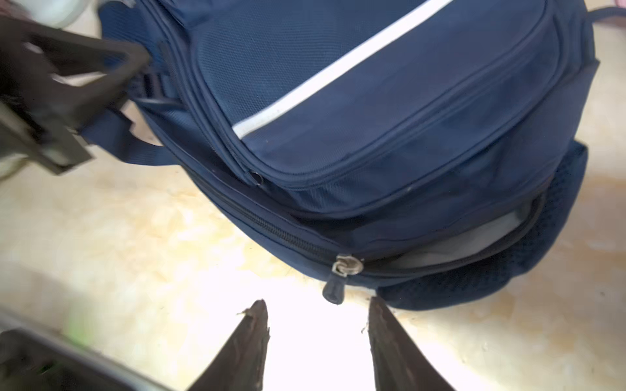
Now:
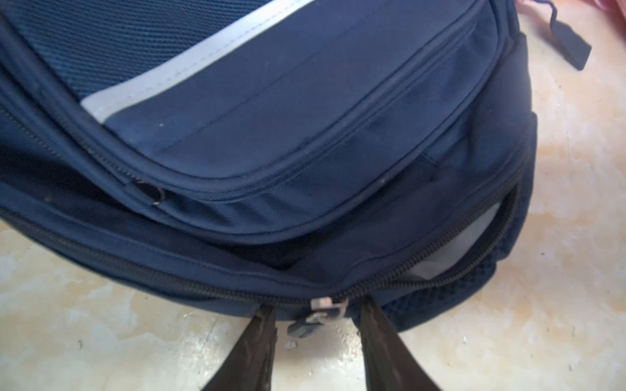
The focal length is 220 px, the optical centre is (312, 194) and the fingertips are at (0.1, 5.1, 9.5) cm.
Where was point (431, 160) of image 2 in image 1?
[462, 177]
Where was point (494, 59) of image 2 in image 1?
[545, 89]
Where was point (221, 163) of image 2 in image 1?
[295, 164]
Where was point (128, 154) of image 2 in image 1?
[249, 156]
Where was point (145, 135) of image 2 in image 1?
[259, 146]
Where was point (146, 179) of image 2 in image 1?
[256, 170]
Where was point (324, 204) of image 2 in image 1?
[359, 200]
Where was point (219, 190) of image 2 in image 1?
[291, 181]
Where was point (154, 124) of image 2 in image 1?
[264, 140]
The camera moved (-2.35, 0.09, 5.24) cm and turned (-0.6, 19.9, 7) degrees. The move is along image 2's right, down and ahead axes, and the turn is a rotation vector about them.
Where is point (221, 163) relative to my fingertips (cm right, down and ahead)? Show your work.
In image 1: (295, 164)
Lens distortion: small, but non-square pixels can throw off triangulation
Depth ~ 8.4 cm
Right of the camera = (x - centre x) * depth / focal length = (221 - 312) * 8.4 / 220 = -3.5 cm
Down from the camera = (y - centre y) * depth / focal length = (163 - 194) * 8.4 / 220 = -1.2 cm
From the fingertips = (right, down, depth) - fingertips = (-3.5, -1.2, 8.4) - (0.1, 5.1, 9.5) = (-3.6, -6.3, -1.1) cm
Would the fingertips close on that exact spot? no
